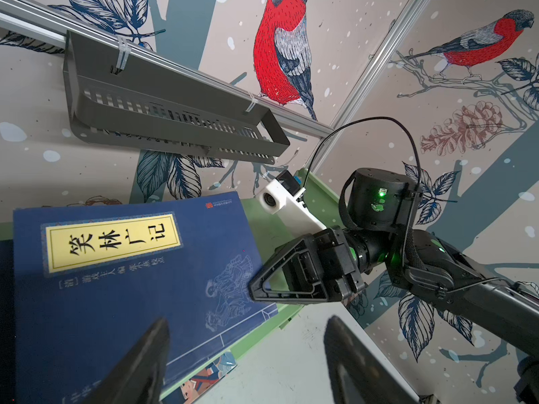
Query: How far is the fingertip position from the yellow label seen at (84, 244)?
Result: 0.144 meters.
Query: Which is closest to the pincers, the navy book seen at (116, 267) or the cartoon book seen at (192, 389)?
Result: The navy book.
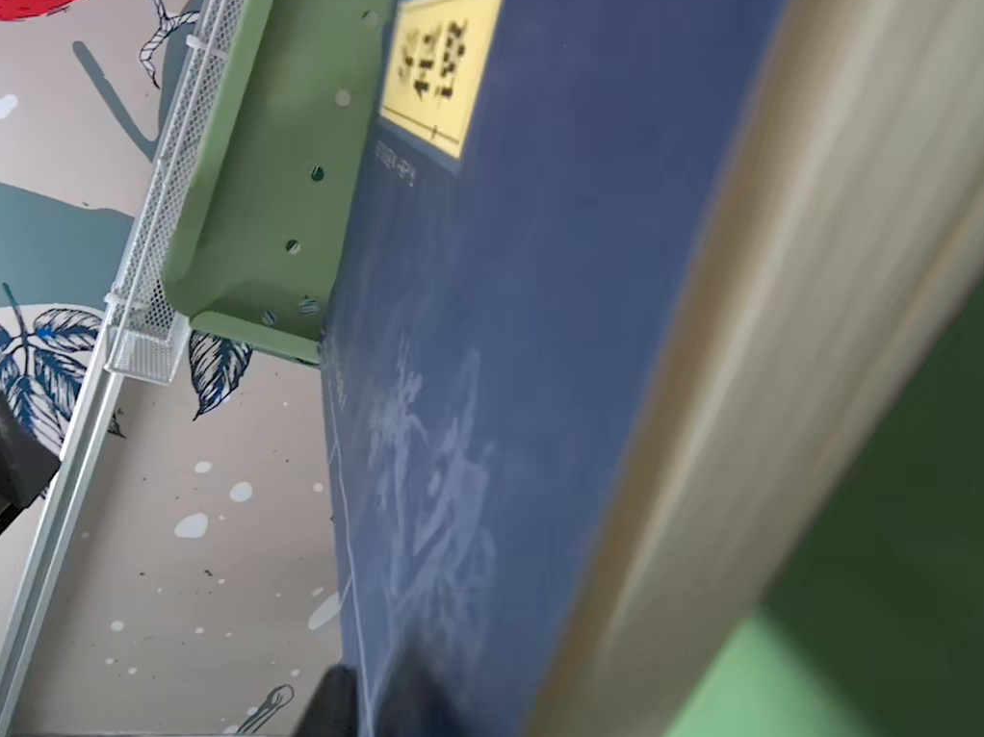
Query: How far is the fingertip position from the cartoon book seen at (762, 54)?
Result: 0.087 meters.
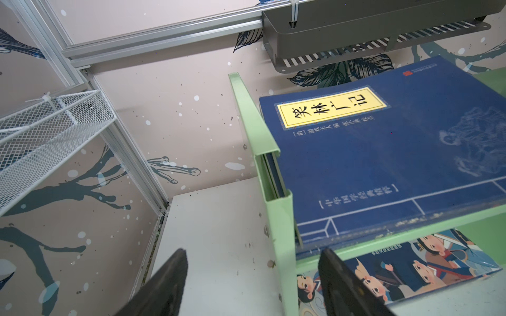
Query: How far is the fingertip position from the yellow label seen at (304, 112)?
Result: 0.120 meters.
